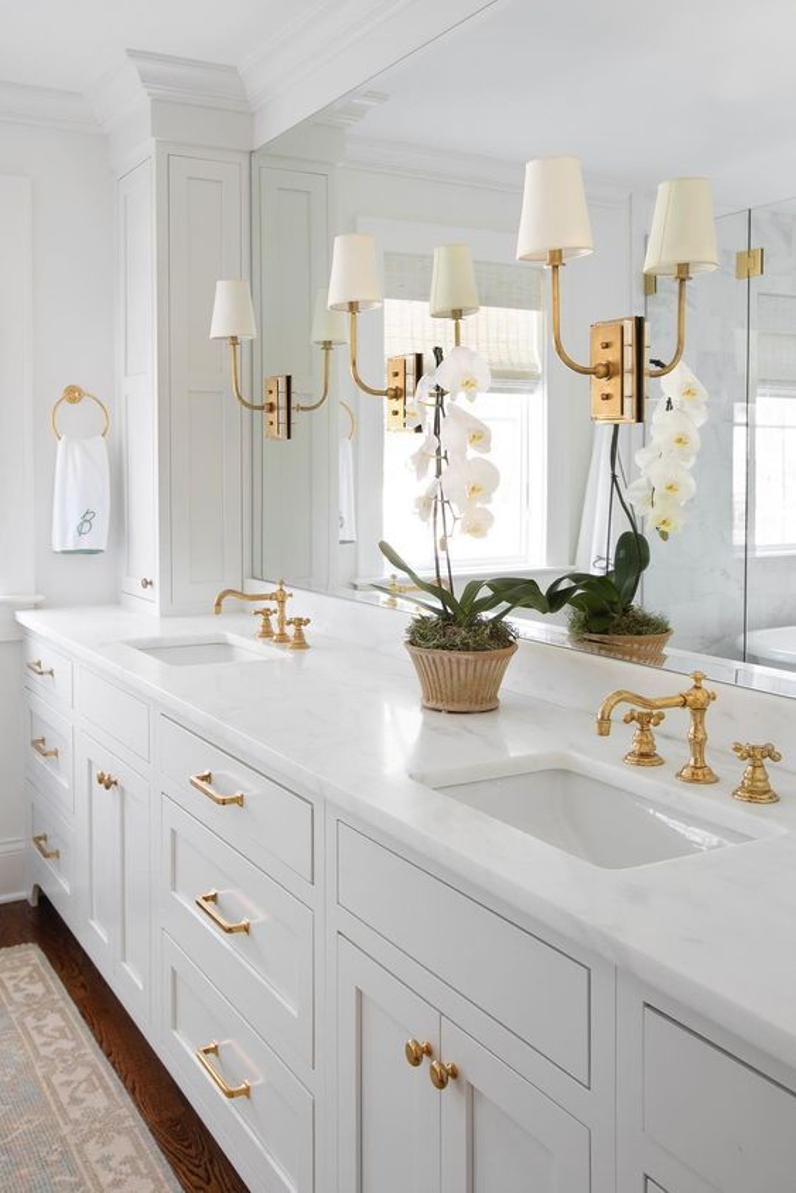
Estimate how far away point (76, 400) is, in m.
3.452
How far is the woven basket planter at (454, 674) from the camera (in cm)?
198.5
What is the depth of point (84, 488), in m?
3.377
